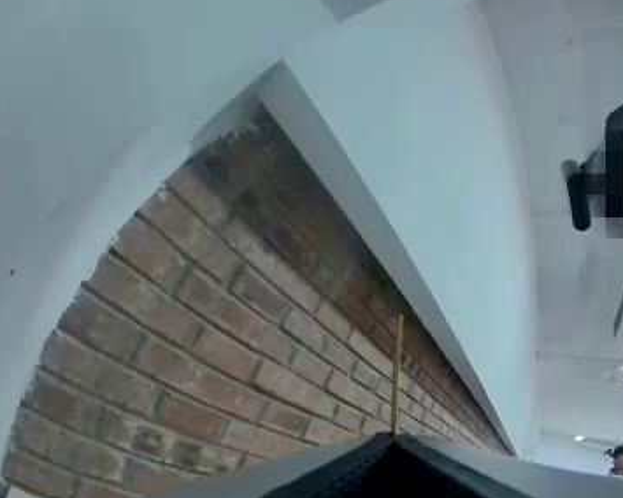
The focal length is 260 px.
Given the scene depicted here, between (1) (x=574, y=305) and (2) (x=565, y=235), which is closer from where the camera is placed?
(2) (x=565, y=235)

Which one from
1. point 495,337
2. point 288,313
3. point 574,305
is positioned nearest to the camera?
point 288,313

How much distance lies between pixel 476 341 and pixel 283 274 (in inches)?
29.04

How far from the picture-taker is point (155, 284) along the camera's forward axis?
377mm

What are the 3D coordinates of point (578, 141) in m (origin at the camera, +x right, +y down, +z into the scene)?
(1.731, -0.883, 1.232)

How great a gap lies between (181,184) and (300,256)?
245 millimetres

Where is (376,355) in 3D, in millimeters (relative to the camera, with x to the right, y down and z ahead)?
(165, 283, 652)

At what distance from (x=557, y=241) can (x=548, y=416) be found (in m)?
4.136

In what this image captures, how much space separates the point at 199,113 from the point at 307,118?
0.517ft

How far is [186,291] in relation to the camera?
40.2 cm

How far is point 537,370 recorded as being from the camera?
2939 millimetres

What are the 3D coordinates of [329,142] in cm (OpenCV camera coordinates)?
(2.3, -16.9, 42.6)

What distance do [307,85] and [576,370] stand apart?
4.907 meters

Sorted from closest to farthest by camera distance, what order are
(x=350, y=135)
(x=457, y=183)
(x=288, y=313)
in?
(x=350, y=135)
(x=288, y=313)
(x=457, y=183)

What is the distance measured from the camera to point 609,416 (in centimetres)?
202.6

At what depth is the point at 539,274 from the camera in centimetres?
210.0

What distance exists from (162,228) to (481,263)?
92.0cm

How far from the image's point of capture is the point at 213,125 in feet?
1.337

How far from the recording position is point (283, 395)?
18.63 inches

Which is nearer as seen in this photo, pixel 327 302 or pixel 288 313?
pixel 288 313

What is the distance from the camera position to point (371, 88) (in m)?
0.464

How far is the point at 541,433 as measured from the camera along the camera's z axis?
3.277 metres

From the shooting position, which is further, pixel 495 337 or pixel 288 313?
pixel 495 337
